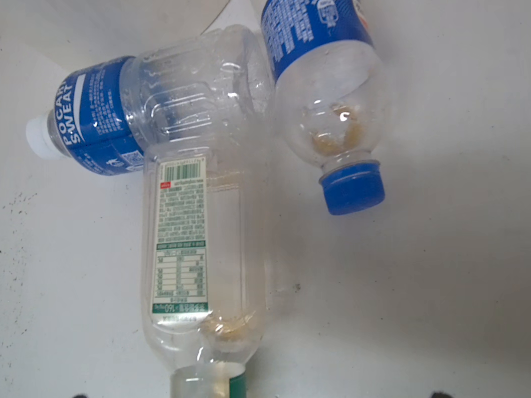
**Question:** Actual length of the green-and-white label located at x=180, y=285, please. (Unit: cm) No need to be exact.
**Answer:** 8 centimetres.

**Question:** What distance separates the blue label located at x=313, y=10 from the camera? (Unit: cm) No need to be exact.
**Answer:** 17 centimetres.

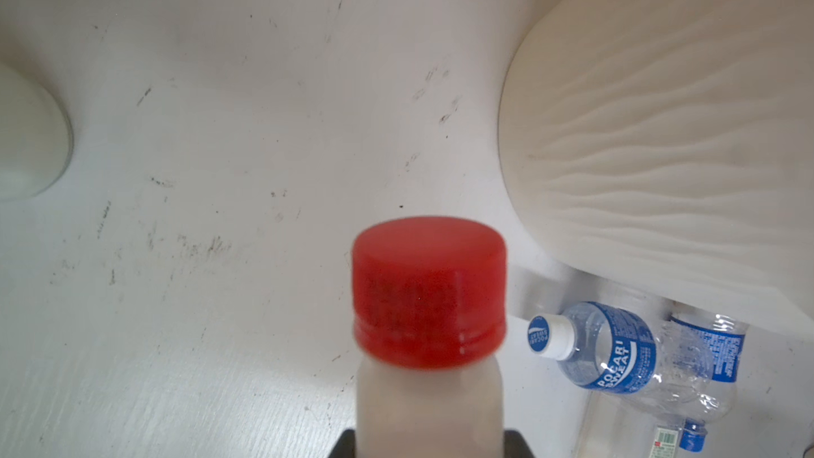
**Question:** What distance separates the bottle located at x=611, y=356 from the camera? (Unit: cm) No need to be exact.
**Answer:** 27 centimetres.

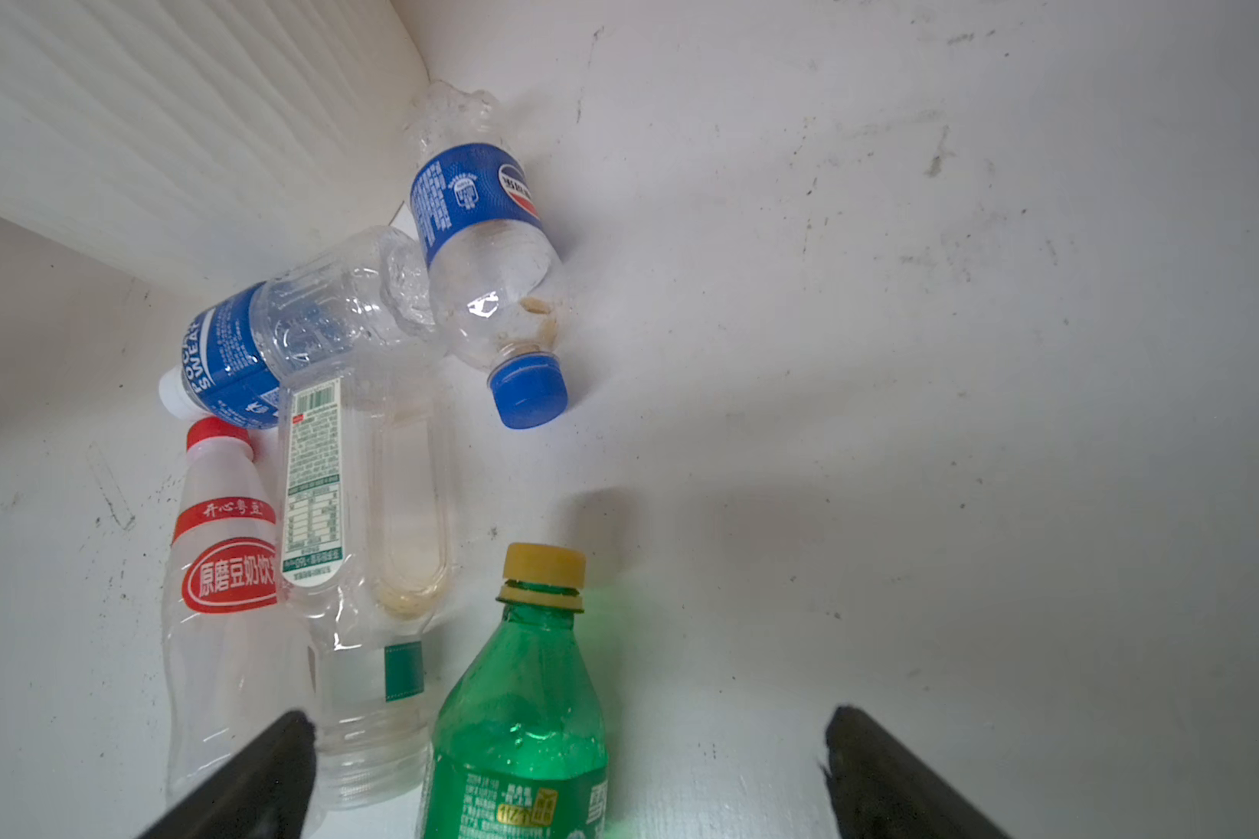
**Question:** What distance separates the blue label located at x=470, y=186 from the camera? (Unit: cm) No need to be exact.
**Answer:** 22 centimetres.

